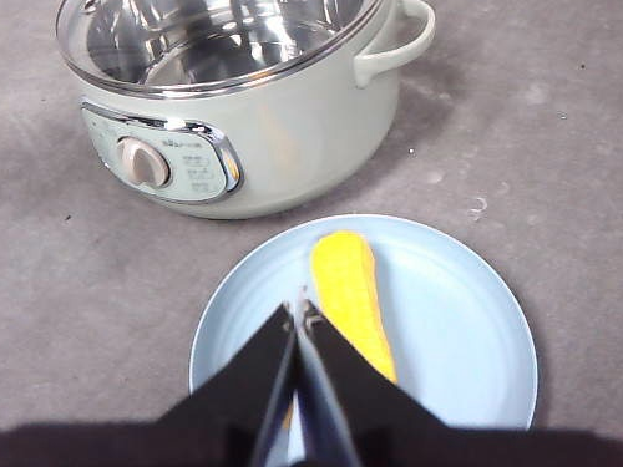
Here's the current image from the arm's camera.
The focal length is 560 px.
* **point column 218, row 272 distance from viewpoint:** 41 centimetres
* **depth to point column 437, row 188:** 43 centimetres
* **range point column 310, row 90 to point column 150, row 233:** 18 centimetres
